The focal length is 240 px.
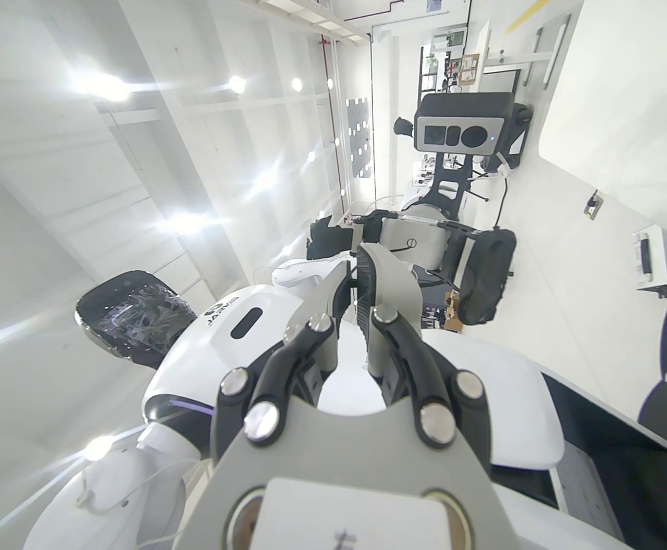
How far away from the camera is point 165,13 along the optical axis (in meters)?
2.765

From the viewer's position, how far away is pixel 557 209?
1797mm

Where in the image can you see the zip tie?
(356, 298)

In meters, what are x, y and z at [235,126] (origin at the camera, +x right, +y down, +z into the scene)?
(-1.934, -2.152, 3.806)

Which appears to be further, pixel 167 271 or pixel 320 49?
pixel 320 49

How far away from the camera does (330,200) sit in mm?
6971

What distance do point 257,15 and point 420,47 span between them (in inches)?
139.79

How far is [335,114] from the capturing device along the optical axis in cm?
633.6

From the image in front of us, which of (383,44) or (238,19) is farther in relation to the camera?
(383,44)

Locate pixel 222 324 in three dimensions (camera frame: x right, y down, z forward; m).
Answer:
(-0.204, 0.105, 0.361)

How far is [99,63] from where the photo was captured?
2298 mm

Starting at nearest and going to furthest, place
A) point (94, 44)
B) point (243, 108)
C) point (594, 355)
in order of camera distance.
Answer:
point (594, 355), point (94, 44), point (243, 108)

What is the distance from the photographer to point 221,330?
1.164 ft

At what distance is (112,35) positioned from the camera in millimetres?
2330

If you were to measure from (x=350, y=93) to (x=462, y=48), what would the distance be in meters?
2.754

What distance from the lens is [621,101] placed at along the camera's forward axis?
322mm

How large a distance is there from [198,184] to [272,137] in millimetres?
1944

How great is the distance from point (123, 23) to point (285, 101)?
275.6 cm
